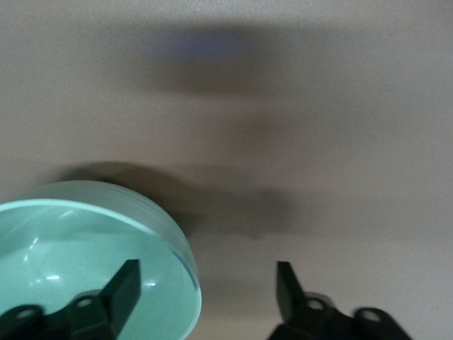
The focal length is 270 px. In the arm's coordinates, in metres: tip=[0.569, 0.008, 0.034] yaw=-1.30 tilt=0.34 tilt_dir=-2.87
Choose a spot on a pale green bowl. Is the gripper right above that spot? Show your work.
Pale green bowl: at (69, 234)
Spot straight below the gripper: (212, 228)
Gap right in the image ≈ -0.098 m
Gap up in the image ≈ 0.006 m, ignoring height (the point only appears below the landing spot because of the viewpoint)
Image right, in the arm's axes = (cos(yaw), sin(yaw)) = (cos(-1.30), sin(-1.30)) = (0.267, -0.964)
Image up, in the arm's axes = (-sin(yaw), cos(yaw)) = (0.964, 0.267)
Move = gap right × image right + gap up × image up = -0.098 × (0.267, -0.964) + 0.006 × (0.964, 0.267) = (-0.020, 0.096) m
Goal = tip + move = (0.569, 0.008) + (-0.020, 0.096) = (0.549, 0.104) m
Length of the move = √((-0.020)² + 0.096²) = 0.098 m
Lined up (within 0.02 m)? 0.098 ≥ 0.02, so no
